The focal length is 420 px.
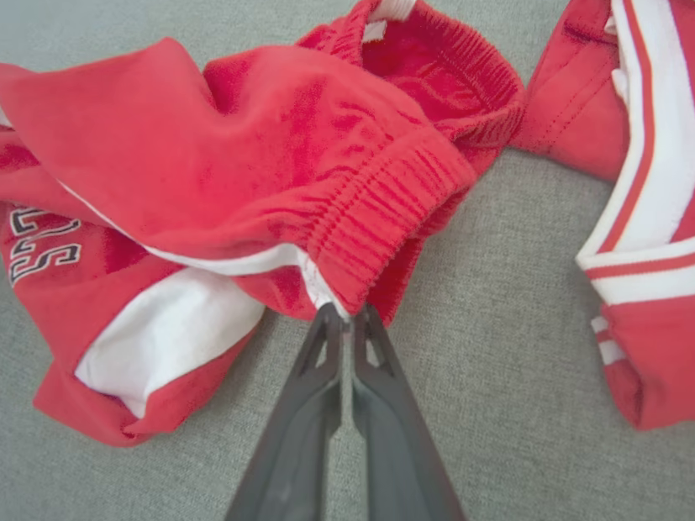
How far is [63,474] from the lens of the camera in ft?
0.546

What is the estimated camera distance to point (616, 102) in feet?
0.489

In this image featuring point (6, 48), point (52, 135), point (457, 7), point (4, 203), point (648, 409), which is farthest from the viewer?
point (6, 48)

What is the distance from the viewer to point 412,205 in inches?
3.85

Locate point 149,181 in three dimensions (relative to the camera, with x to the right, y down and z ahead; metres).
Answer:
(-0.058, -0.023, 0.123)

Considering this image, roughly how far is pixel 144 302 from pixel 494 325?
11.5 centimetres

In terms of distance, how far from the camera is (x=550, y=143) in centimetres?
15.0

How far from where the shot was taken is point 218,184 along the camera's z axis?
11.7 centimetres

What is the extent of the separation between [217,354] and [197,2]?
0.255 meters

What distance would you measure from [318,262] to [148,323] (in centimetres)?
7.1

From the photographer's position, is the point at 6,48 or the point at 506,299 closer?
the point at 506,299

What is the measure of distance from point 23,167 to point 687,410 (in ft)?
0.754

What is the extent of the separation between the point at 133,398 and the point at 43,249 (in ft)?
0.209

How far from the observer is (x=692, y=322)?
10.2 centimetres

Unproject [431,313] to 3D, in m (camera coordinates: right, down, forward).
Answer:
(0.029, 0.018, 0.143)

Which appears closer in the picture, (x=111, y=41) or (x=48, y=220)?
(x=48, y=220)

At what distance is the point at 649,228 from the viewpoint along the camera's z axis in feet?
0.386

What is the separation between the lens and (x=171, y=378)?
130 mm

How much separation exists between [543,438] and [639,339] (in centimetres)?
4.0

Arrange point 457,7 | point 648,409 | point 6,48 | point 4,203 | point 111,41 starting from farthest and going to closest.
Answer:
1. point 6,48
2. point 111,41
3. point 457,7
4. point 4,203
5. point 648,409

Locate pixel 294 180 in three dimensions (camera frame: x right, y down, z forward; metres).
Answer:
(-0.014, -0.022, 0.114)

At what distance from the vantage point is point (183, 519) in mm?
143

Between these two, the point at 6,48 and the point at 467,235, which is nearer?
the point at 467,235
